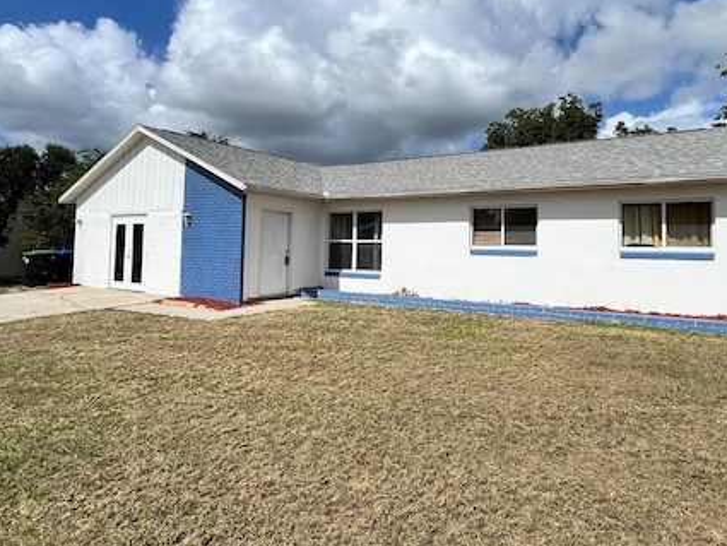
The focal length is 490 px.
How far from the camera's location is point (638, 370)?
255 inches

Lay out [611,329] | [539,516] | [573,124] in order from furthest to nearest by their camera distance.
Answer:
1. [573,124]
2. [611,329]
3. [539,516]

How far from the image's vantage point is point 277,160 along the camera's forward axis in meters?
17.4

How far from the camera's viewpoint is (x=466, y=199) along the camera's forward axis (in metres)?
12.7

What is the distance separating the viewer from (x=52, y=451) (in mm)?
4872

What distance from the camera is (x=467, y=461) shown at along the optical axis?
4.20 m

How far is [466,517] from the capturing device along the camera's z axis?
342cm

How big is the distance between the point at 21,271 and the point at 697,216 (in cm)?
2580

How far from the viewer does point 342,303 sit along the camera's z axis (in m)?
13.5

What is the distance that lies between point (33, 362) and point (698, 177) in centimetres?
1211

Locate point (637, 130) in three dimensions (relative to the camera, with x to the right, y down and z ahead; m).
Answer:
(21.80, -11.29, 35.05)

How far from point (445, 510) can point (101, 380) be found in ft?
17.0

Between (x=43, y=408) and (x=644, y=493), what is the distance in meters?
6.05

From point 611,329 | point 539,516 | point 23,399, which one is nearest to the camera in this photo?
point 539,516

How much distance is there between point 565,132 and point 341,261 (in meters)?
32.7

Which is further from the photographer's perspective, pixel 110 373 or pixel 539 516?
pixel 110 373

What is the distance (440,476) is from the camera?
3986 mm

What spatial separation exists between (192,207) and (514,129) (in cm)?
3607

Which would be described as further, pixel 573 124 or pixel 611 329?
pixel 573 124

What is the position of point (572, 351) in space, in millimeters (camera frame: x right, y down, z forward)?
(3427, 1268, 7631)

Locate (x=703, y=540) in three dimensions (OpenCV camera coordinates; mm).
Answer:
(2189, 1704, 2982)

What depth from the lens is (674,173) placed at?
31.1 feet
